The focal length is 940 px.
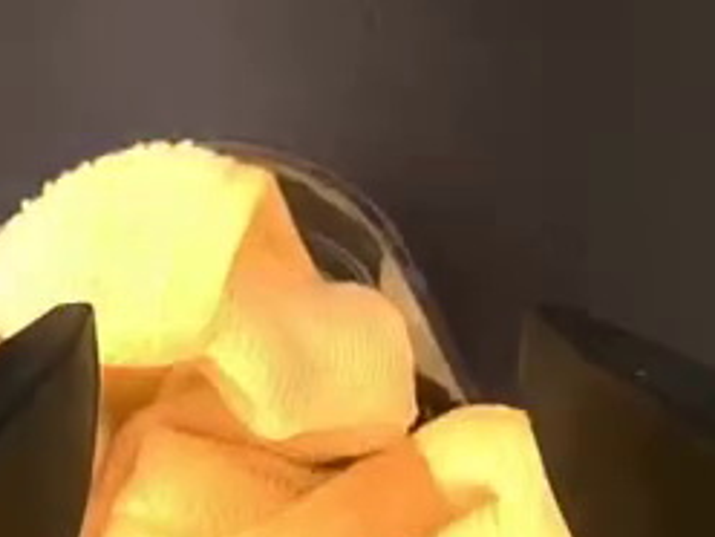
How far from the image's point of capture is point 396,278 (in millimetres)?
240

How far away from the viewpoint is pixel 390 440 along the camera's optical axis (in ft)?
0.559

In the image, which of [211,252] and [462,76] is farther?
[462,76]

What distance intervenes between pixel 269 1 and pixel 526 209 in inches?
3.30

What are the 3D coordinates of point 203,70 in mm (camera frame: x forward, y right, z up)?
(238, -41, 51)

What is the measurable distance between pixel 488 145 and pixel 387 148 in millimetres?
25

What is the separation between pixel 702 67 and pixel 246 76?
0.113 meters

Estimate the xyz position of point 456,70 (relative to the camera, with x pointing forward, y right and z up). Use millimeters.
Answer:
(239, 24, 50)

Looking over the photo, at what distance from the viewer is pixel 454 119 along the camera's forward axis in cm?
23.9

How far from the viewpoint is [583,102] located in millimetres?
240

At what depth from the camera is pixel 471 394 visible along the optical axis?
0.241m

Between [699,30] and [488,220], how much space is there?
70 millimetres

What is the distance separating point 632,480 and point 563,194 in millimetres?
159

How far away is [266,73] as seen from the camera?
238 millimetres

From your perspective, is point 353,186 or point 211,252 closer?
point 211,252

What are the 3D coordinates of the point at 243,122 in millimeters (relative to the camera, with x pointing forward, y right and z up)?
(238, -30, 38)

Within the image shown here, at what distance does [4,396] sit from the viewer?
7.7cm

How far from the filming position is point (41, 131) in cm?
23.7

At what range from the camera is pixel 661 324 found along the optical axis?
242 mm

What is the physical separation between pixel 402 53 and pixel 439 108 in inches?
0.67
